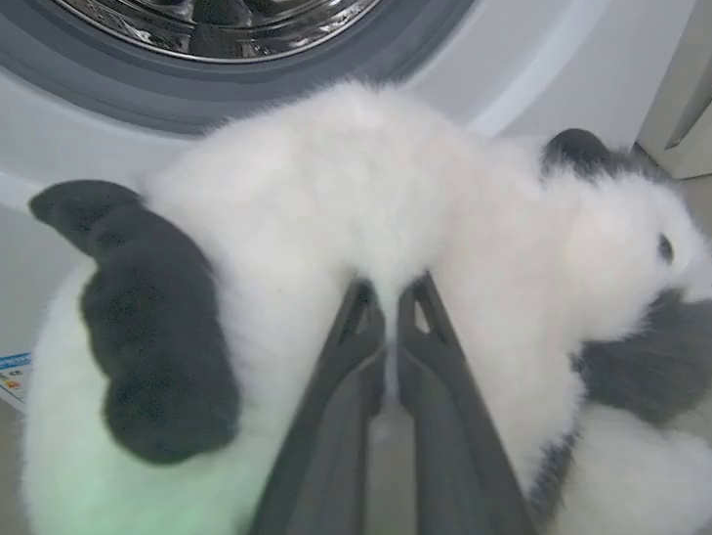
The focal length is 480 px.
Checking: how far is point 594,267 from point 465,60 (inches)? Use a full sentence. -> The distance of point 594,267 from point 465,60 is about 10.0 inches.
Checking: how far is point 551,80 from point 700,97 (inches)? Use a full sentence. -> The distance of point 551,80 from point 700,97 is about 19.5 inches.
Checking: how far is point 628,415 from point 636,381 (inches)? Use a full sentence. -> The distance of point 628,415 from point 636,381 is about 0.4 inches.
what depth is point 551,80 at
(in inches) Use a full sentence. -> The camera depth at point 551,80 is 13.0 inches.
